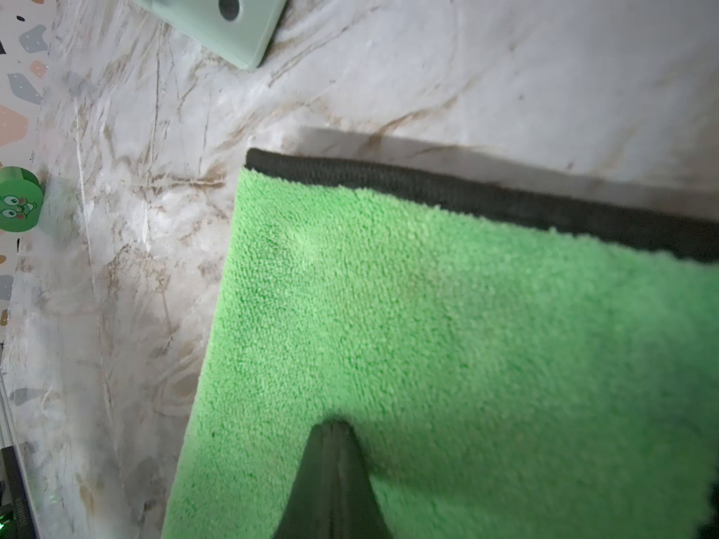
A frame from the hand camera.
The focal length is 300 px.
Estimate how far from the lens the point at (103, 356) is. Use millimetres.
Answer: It's 201 millimetres away.
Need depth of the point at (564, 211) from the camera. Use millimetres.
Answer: Roughly 72 millimetres from the viewpoint.
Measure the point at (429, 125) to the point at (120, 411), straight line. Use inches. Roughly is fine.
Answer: Best guess: 9 inches.
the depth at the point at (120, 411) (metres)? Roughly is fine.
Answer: Depth: 0.18 metres.
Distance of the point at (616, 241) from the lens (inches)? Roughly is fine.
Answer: Roughly 3 inches from the viewpoint.
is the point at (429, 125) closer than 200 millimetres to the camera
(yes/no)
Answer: Yes.
